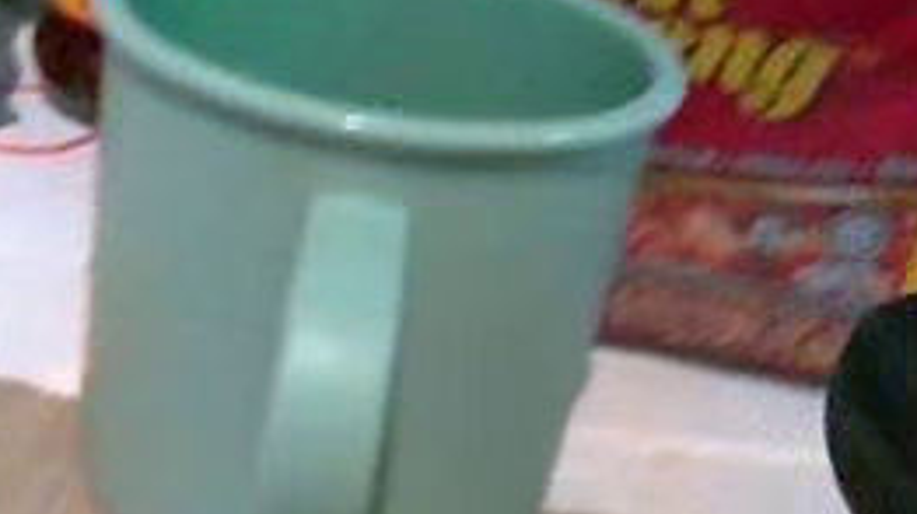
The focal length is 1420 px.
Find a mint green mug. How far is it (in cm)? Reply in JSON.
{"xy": [379, 141], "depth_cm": 16.7}
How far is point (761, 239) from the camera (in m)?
0.266
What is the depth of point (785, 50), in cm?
25.1
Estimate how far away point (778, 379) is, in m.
0.279
